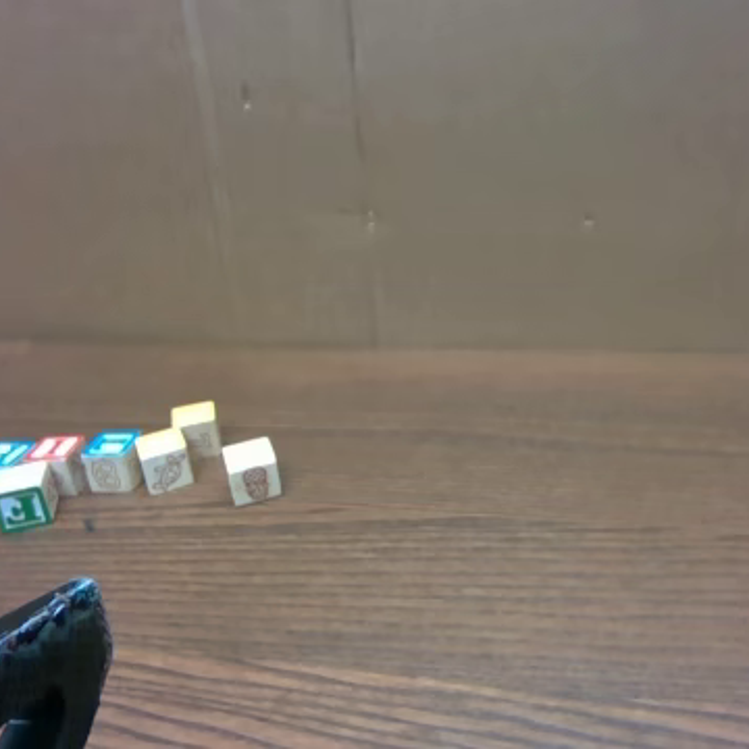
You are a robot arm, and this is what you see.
To reach the green-lettered cube near 26,498, the hand has to go left.
The fingertips would draw even with the green-lettered cube near 26,498 after a forward move of 27.2 cm.
